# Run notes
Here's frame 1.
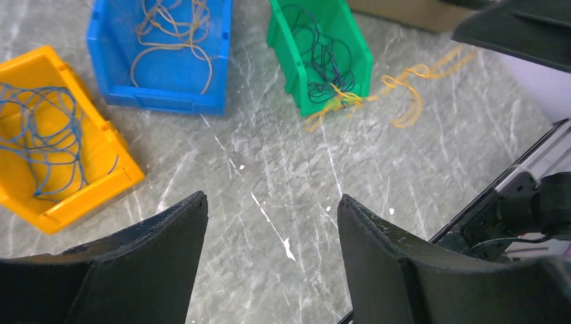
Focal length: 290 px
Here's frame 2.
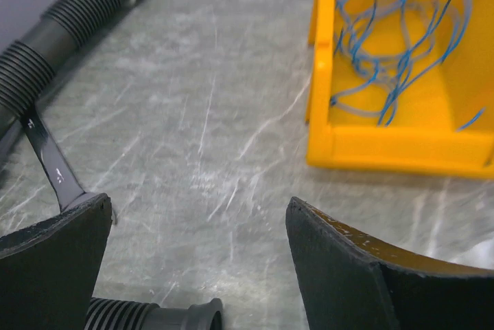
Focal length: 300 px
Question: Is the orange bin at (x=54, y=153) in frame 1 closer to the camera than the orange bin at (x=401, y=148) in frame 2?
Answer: No.

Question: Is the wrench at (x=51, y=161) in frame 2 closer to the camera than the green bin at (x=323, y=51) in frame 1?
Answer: Yes.

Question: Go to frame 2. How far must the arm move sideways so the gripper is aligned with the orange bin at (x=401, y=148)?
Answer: 12.4 centimeters right.

